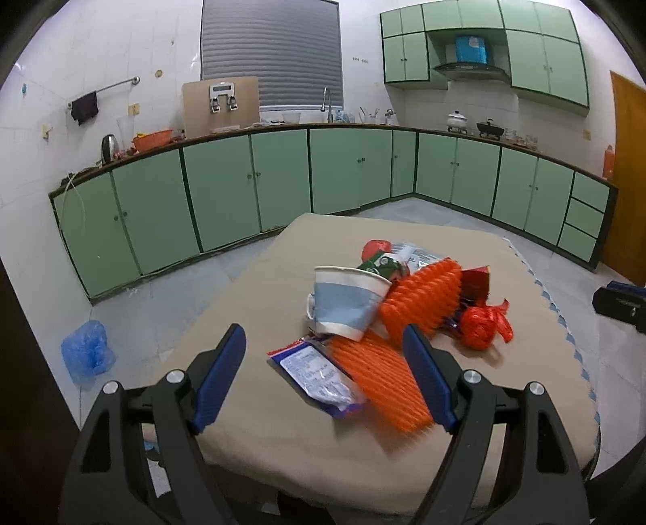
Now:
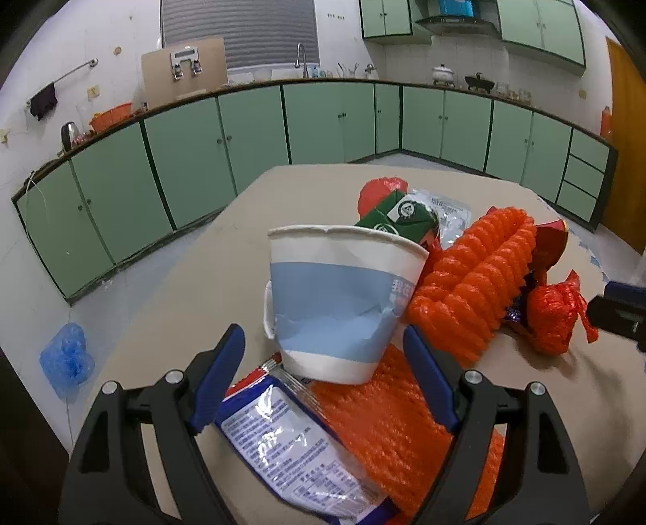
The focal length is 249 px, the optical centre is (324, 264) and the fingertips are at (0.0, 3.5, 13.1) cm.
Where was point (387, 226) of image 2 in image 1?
[373, 269]
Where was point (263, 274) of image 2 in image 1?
[302, 290]
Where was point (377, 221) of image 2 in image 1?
[368, 266]
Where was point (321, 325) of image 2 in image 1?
[337, 311]
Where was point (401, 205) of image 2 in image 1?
[381, 259]
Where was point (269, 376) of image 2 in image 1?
[306, 342]
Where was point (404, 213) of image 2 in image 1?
[382, 262]
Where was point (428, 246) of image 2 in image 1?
[396, 279]
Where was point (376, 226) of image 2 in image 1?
[367, 269]
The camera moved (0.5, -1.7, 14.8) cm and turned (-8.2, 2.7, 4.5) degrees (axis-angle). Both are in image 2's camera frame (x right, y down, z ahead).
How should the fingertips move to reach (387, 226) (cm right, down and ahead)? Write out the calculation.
In image 1: (373, 269)
Lens distortion: small
With the camera's turn undone = (373, 269) rotated by (8.2, -2.7, -4.5) degrees = (360, 230)
Disparity in x = 360 − 387 = -27 px
Pixels from centre = 360 − 324 = 36 px
Depth = (focal length × move right − pixels from centre × move ahead) / disparity = (249 × 0.5 − 36 × 14.8) / (-27) = (124.5 − 532.8) / (-27) = -408.3 / (-27) = 15.1 cm
Right of the camera ≈ 4.0 cm
Down from the camera ≈ -2.4 cm
Offset = (right, down, depth) − fingertips = (4.0, -2.4, 15.1) − (0.0, 3.5, 13.1) = (4.0, -5.9, 2.0) cm
Is that point where the fingertips would close? no
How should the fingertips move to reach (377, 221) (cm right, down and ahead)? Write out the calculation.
In image 1: (368, 266)
Lens distortion: small
With the camera's turn undone = (368, 266) rotated by (8.2, -2.7, -4.5) degrees = (355, 227)
Disparity in x = 355 − 377 = -22 px
Pixels from centre = 355 − 324 = 31 px
Depth = (focal length × move right − pixels from centre × move ahead) / disparity = (249 × 0.5 − 31 × 14.8) / (-22) = (124.5 − 458.8) / (-22) = -334.3 / (-22) = 15.2 cm
Right of the camera = (x − centre x) × depth / focal length = (377 − 324) × 15.2 / 249 = 3.2 cm
Down from the camera = (y − centre y) × depth / focal length = (221 − 264) × 15.2 / 249 = -2.6 cm
Offset = (right, down, depth) − fingertips = (3.2, -2.6, 15.2) − (0.0, 3.5, 13.1) = (3.2, -6.1, 2.1) cm
Is that point where the fingertips would close? no
